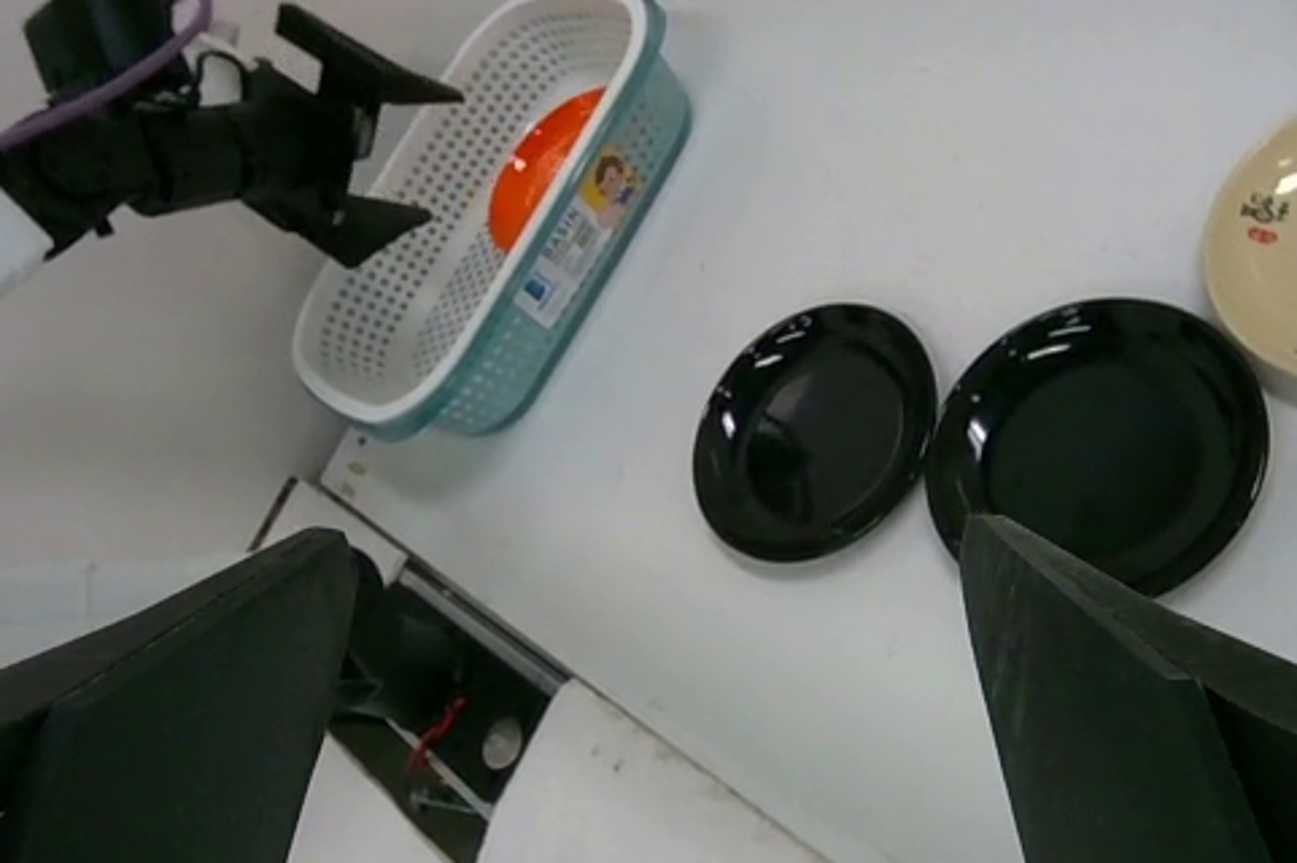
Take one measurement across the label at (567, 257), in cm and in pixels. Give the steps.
True span ≈ 12.2 cm
Opposite edges: (533, 317), (624, 161)
Span in the image = √((624 − 533)² + (317 − 161)²) = 181 px
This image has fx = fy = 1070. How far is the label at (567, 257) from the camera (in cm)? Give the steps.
Distance from the camera = focal length × true span / span in the image = 1070 × 12.2 / 181 = 72.1 cm
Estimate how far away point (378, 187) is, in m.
0.85
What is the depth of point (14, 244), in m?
0.49
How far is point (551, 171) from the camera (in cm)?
79.7
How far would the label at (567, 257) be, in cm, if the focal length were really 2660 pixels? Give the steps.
Distance from the camera = focal length × true span / span in the image = 2660 × 12.2 / 181 = 179.3 cm
